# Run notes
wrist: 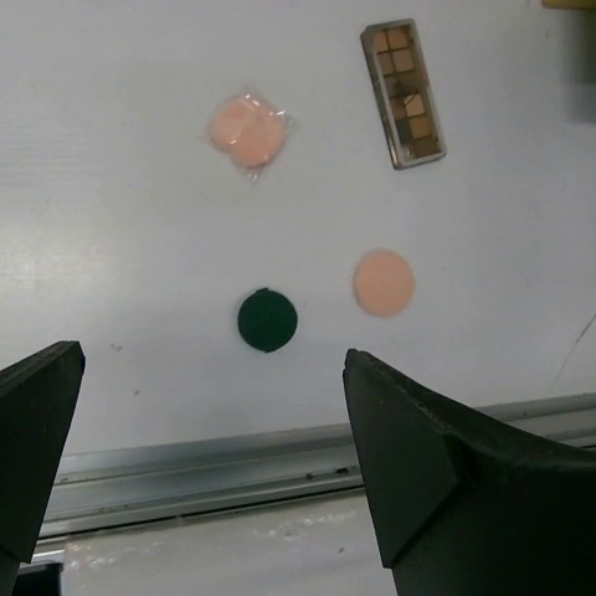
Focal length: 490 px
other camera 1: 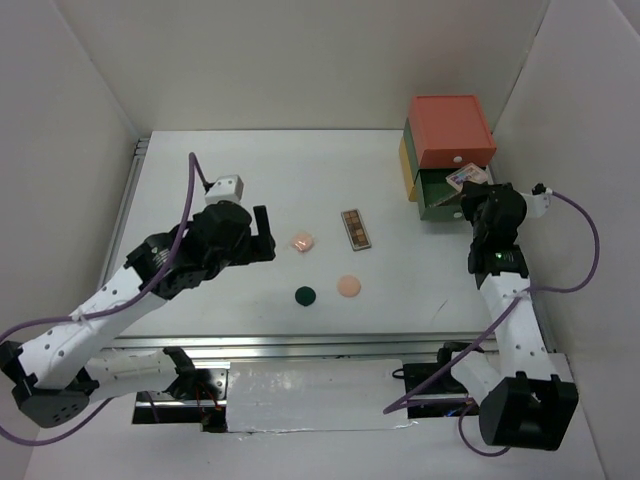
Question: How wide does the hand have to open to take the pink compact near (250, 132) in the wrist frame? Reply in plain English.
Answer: Around 0.059 meters across.

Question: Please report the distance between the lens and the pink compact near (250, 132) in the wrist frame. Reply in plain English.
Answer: 0.404 meters, roughly.

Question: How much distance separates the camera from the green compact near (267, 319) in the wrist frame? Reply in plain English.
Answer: Approximately 0.416 meters.

